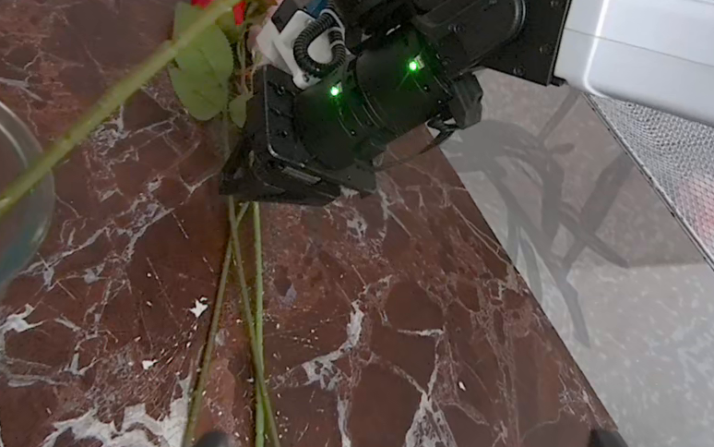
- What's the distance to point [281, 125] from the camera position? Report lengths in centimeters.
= 39.2
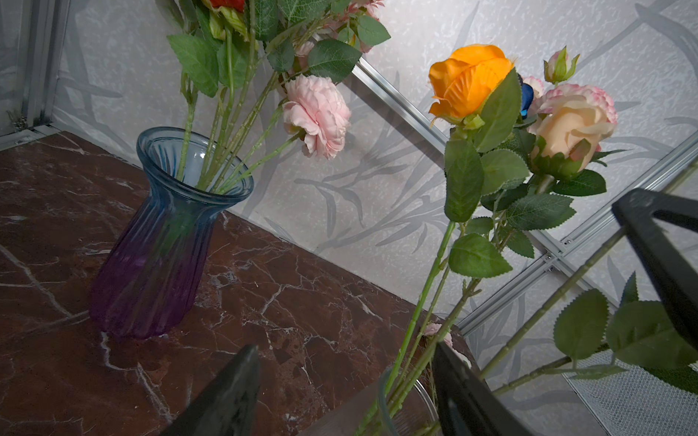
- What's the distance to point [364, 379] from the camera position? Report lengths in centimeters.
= 46.5
